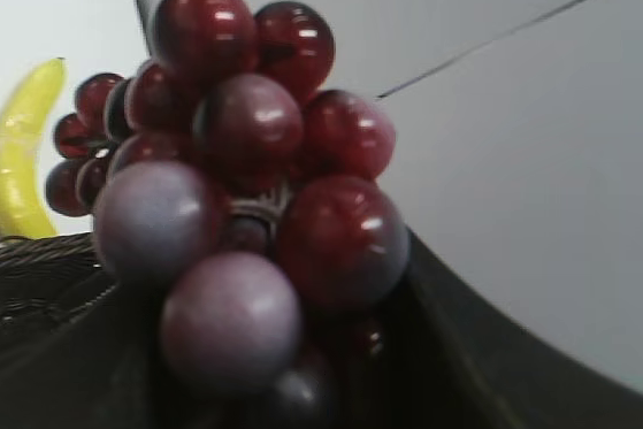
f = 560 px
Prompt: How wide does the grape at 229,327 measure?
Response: Roughly 20 millimetres.

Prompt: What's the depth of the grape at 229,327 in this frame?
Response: It's about 76 millimetres away.

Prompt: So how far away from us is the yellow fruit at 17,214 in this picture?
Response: About 440 millimetres from the camera.

